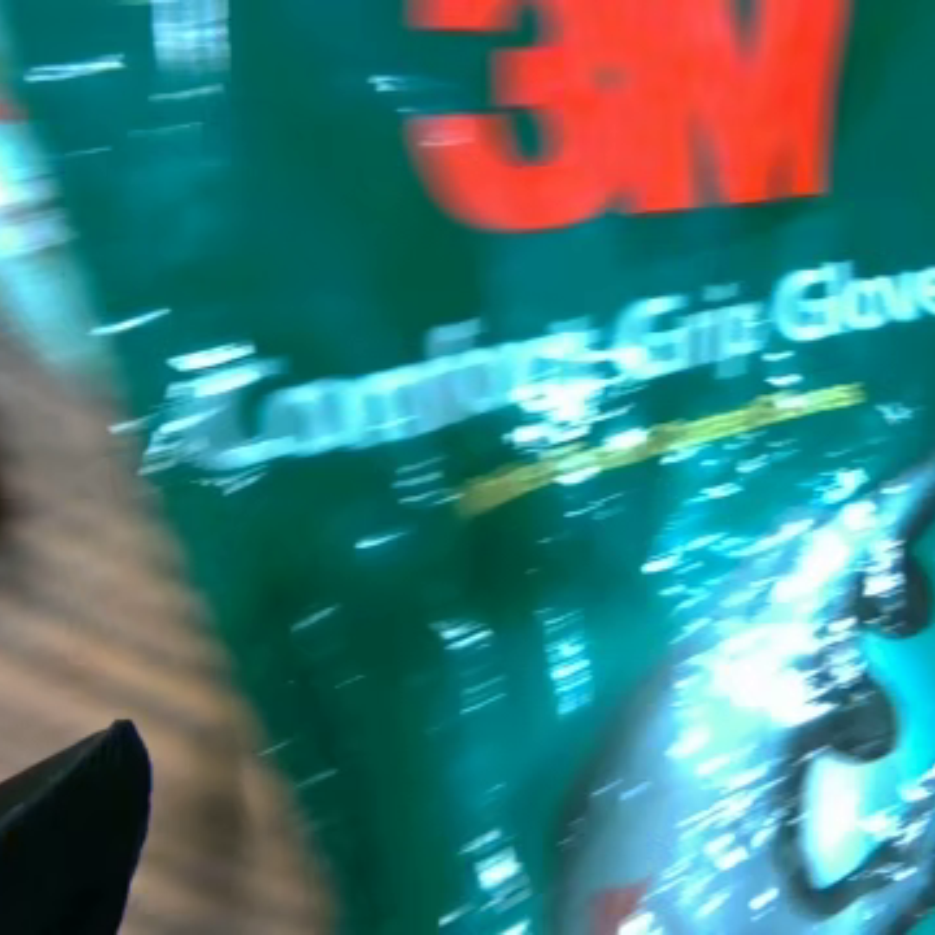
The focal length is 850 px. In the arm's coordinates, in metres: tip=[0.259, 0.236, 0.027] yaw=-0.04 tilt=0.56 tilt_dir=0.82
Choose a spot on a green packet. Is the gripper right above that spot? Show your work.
Green packet: pixel (549, 261)
Where the gripper would land: (469, 693)
Gap right in the picture: about 0.011 m
Gap up in the picture: about 0.065 m
Picture right, in the arm's axes = (cos(yaw), sin(yaw)) = (cos(-0.04), sin(-0.04)) = (0.999, -0.040)
Picture up, in the arm's axes = (-sin(yaw), cos(yaw)) = (0.040, 0.999)
Move = gap right * picture right + gap up * picture up = 0.011 * (0.999, -0.040) + 0.065 * (0.040, 0.999) = (0.014, 0.064) m
New position = tip + move = (0.259, 0.236) + (0.014, 0.064) = (0.273, 0.300) m
Distance to move = sqrt(0.014^2 + 0.064^2) = 0.066 m
Lined up (within 0.02 m)? 0.066 >= 0.02, so no
